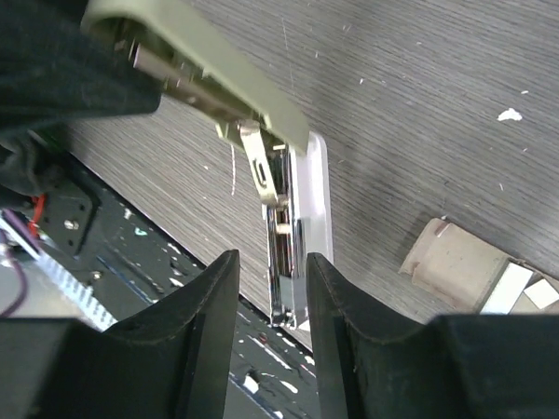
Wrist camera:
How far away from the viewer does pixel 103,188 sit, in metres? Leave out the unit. 0.330
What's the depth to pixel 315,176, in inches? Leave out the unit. 7.3
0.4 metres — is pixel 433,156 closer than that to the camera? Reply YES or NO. YES.
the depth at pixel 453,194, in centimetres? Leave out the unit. 20.8
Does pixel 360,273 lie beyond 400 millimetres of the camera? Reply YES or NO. NO.
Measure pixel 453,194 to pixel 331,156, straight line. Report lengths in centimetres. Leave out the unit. 7.6
